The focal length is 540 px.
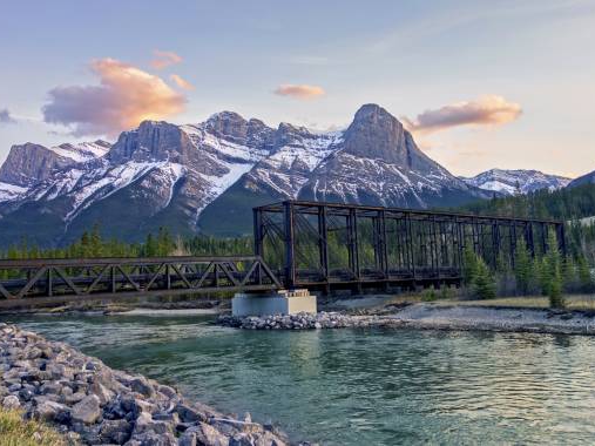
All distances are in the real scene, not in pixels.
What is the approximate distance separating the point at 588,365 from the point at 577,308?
20.3 meters

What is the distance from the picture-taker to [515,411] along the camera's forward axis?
18.2 meters

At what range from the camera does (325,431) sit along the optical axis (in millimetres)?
16602

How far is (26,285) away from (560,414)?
3447cm

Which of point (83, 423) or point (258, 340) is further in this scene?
point (258, 340)

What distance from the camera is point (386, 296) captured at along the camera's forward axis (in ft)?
246

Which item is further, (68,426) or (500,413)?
(500,413)

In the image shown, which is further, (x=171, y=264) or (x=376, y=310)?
(x=376, y=310)

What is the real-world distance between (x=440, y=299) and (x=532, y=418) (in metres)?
49.9

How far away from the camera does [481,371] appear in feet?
84.0

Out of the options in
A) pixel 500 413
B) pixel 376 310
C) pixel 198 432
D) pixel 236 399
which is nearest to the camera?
pixel 198 432

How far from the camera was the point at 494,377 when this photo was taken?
78.9 ft

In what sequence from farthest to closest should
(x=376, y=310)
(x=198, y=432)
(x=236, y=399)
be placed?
(x=376, y=310) > (x=236, y=399) > (x=198, y=432)

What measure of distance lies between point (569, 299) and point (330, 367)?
34.3 metres

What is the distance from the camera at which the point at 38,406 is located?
12.4 metres

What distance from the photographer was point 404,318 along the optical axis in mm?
53920

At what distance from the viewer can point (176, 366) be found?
30400mm

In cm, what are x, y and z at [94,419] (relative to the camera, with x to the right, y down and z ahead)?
(-463, 449, 1218)

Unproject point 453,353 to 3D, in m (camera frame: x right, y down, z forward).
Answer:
(9.08, 7.62, 31.28)

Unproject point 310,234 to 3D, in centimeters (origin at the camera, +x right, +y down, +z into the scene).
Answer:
(154, 135, 6427)

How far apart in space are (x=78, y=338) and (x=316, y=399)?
1366 inches

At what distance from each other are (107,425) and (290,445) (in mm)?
5007

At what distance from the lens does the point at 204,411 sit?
16378 millimetres
